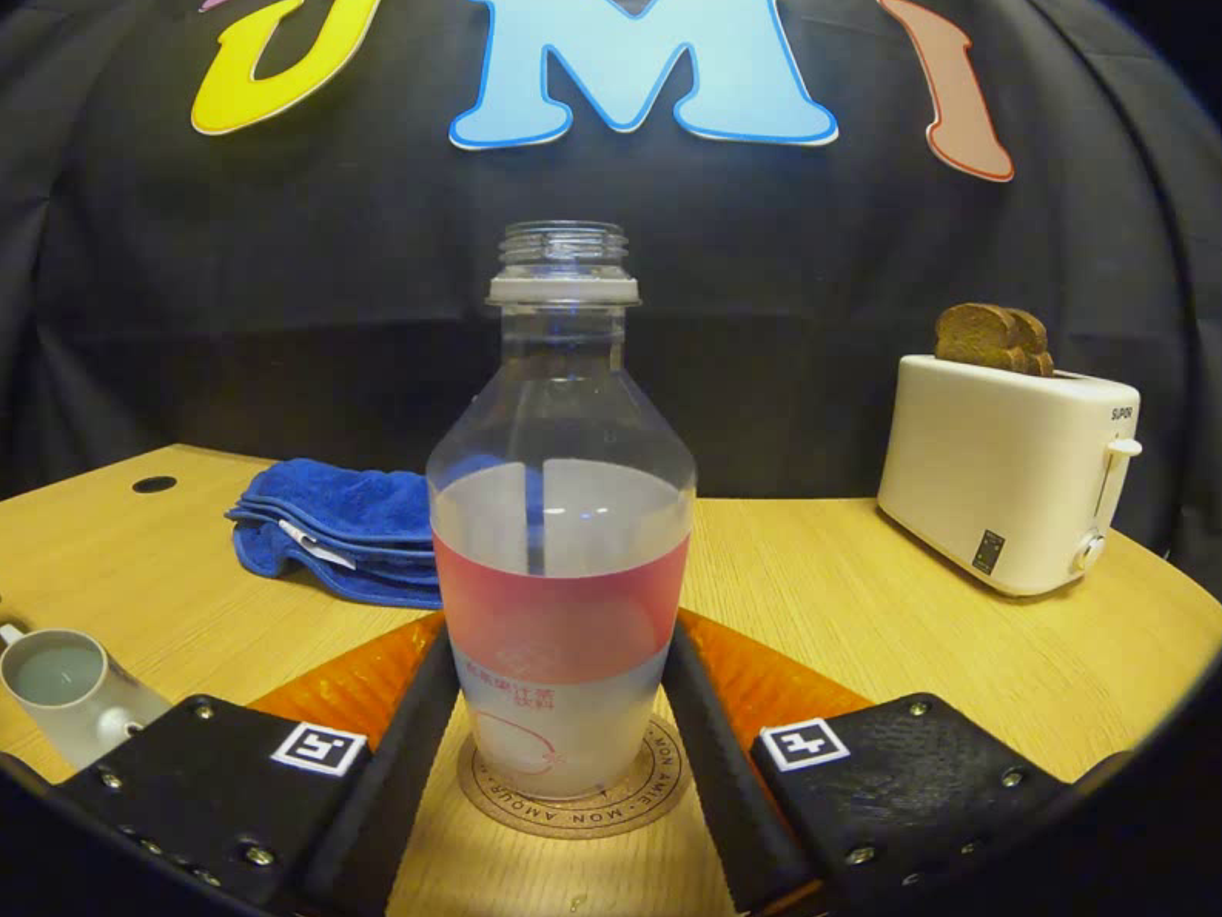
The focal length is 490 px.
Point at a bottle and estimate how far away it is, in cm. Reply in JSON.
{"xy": [558, 472], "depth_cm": 8.3}
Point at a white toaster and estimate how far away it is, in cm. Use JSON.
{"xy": [982, 426], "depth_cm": 23.3}
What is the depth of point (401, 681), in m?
0.092
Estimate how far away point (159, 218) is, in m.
0.441
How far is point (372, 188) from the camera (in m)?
0.419
